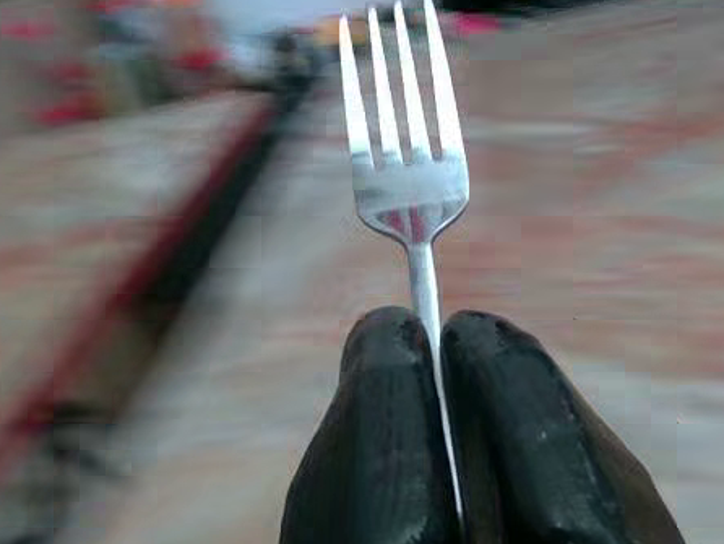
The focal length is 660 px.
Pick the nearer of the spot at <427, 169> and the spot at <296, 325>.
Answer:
the spot at <427, 169>
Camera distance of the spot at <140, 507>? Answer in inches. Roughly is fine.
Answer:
around 10 inches
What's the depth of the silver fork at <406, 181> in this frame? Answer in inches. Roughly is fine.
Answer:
around 5 inches
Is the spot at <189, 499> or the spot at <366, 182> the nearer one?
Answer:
the spot at <366, 182>
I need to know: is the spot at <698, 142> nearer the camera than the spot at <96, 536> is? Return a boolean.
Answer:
false
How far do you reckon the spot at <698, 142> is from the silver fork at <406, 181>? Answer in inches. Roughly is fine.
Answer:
around 14 inches
